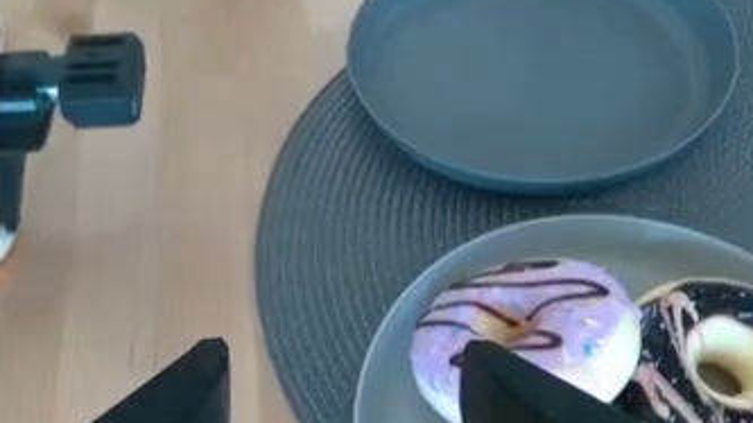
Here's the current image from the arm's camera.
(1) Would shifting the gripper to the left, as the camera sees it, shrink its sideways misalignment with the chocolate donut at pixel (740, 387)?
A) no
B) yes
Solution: A
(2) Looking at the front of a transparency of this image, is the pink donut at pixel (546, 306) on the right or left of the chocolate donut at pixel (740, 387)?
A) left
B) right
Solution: A
